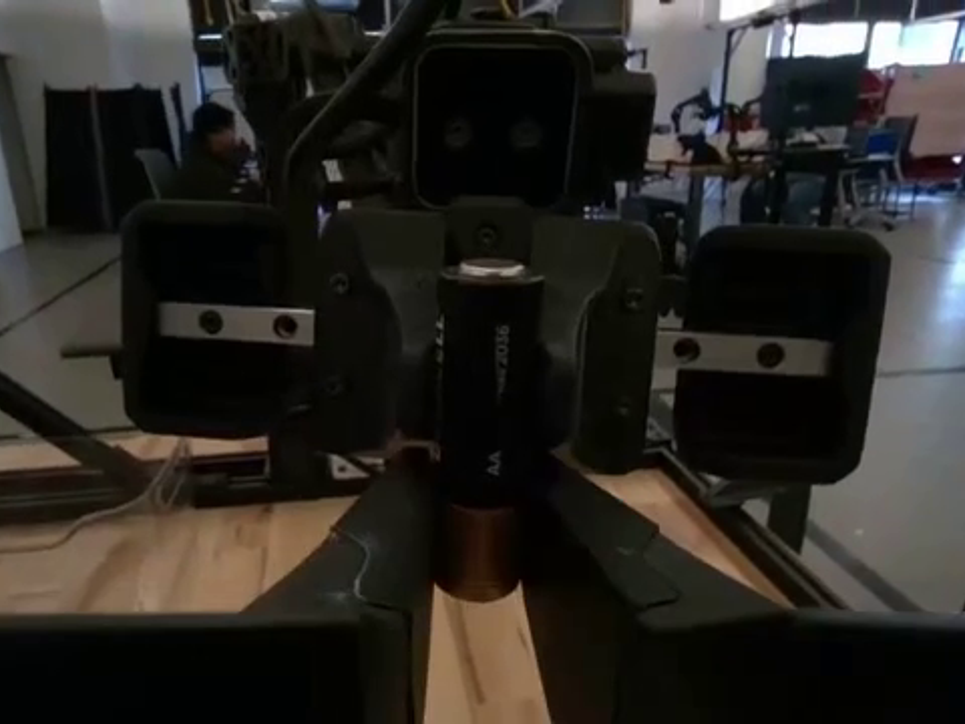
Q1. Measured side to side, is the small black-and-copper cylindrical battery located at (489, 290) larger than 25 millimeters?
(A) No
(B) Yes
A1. A

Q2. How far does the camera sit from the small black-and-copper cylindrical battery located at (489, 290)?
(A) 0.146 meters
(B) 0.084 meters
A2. B

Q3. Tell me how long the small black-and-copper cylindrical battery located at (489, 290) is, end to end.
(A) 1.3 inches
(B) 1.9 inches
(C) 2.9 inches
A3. B

